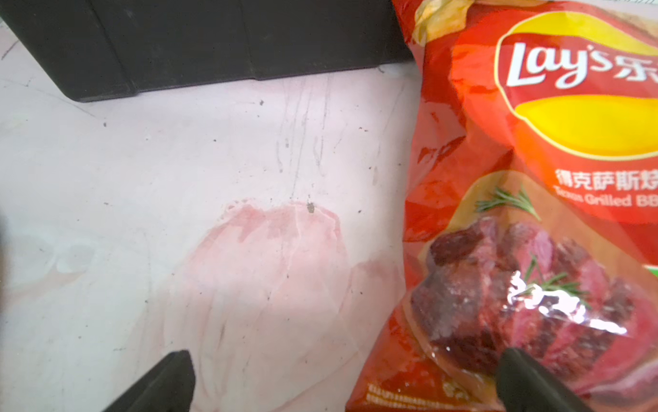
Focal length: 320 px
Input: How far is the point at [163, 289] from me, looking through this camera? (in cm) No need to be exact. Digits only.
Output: 16
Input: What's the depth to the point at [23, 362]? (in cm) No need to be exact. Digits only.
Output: 14
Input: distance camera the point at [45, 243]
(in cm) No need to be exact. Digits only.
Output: 17
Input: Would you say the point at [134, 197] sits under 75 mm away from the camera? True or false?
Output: False
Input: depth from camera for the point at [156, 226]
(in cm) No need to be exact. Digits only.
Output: 17
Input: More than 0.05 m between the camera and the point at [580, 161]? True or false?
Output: True
